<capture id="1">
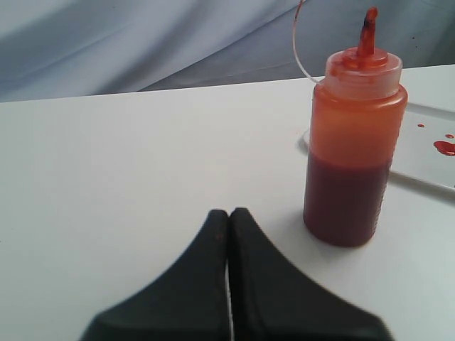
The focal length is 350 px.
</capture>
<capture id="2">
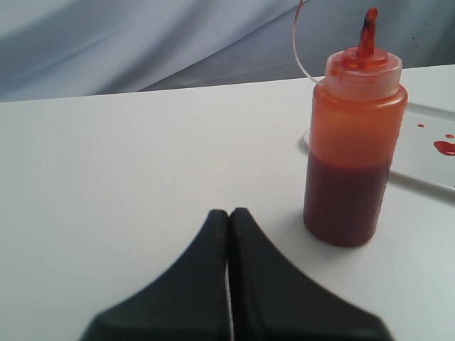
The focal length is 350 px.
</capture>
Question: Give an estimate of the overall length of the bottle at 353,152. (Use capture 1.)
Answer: approx. 19.4cm

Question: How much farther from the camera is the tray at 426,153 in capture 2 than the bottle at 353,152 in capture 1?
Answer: 18.4cm

